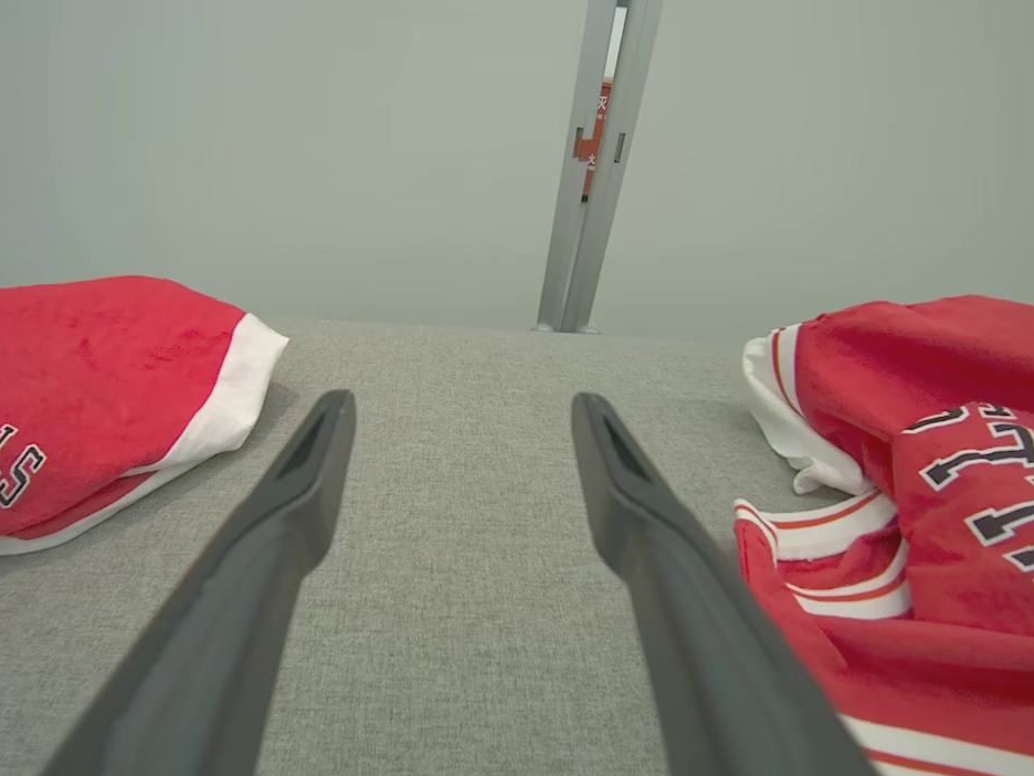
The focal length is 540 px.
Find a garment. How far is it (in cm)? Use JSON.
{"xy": [17, 405], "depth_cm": 21.5}
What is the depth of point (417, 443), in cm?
30.1
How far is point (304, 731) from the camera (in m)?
0.18
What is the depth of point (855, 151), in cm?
65.6
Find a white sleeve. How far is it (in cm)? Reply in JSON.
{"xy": [826, 465], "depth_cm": 28.0}
